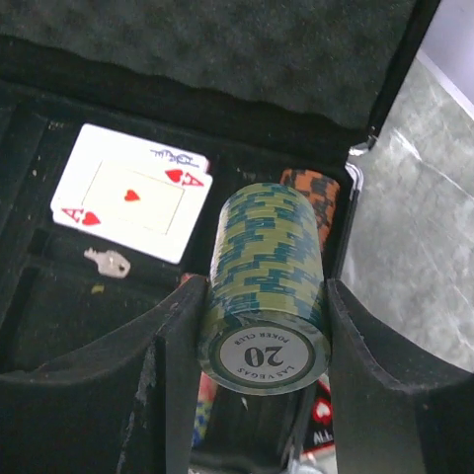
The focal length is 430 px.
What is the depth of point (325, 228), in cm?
27.5
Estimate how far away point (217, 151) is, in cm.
28.8
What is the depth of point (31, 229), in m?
0.277
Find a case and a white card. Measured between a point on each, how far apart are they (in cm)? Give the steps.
Case: at (256, 83), depth ≈ 27.3 cm
White card: at (128, 197), depth ≈ 28.2 cm
Gap in the image plane ≈ 11.1 cm
Depth gap = 28.2 − 27.3 = 0.9 cm
Total distance = √(gap in the image plane² + depth gap²) = √(11.1² + 0.9²) = 11.1 cm
